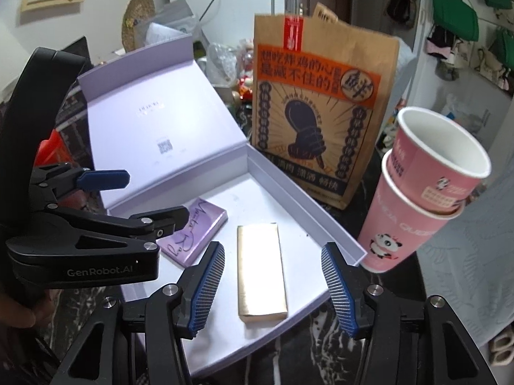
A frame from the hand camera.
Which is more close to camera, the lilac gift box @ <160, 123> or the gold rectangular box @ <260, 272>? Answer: The gold rectangular box
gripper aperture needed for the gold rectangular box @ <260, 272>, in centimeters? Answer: 4.2 cm
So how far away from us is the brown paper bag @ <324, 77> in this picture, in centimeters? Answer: 19.8 cm
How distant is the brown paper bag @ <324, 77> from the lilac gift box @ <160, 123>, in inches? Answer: 9.1 in
